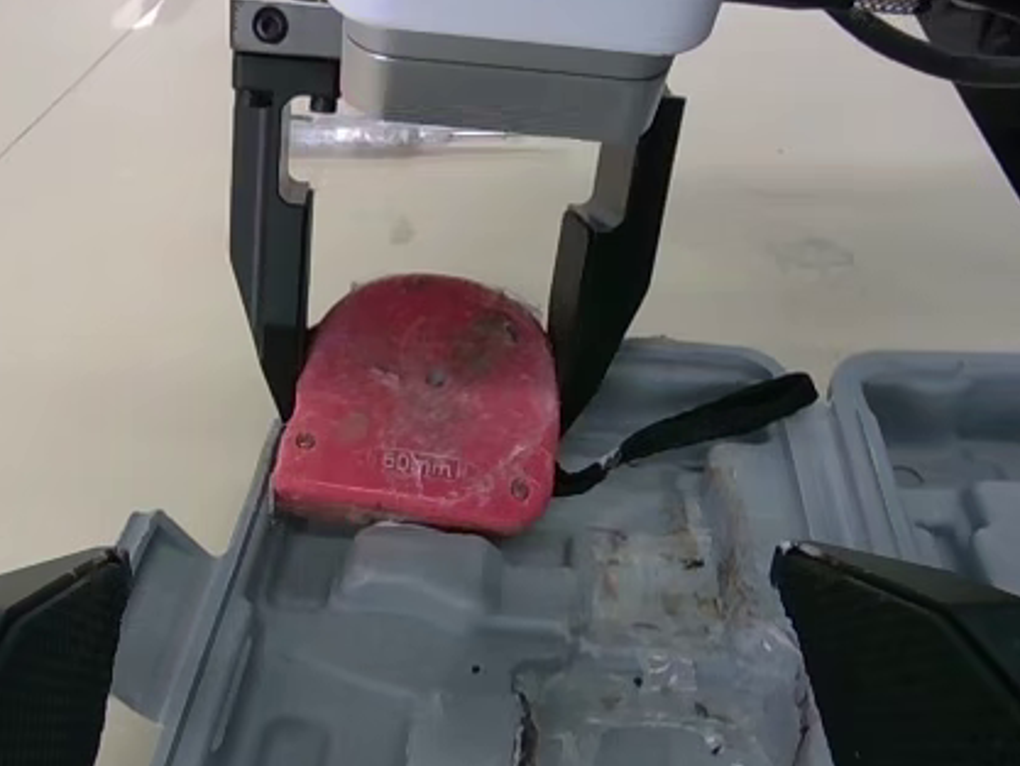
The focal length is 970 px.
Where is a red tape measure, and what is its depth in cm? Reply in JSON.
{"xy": [419, 419], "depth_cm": 20.4}
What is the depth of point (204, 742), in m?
0.18
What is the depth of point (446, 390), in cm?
20.5
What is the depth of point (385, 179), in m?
0.36
